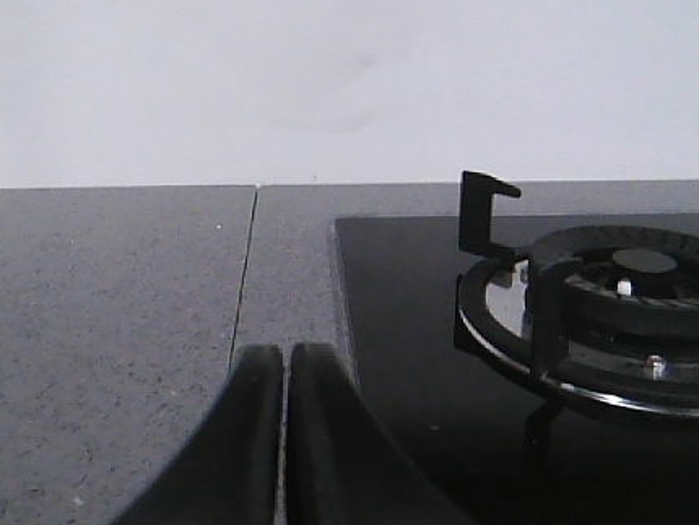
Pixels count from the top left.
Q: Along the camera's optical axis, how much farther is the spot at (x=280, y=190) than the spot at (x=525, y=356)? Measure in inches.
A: 8.1 inches
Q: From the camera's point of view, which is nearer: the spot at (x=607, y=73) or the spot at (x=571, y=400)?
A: the spot at (x=571, y=400)
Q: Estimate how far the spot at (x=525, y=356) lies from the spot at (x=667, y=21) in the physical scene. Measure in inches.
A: 16.1 inches
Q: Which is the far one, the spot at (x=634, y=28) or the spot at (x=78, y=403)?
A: the spot at (x=634, y=28)
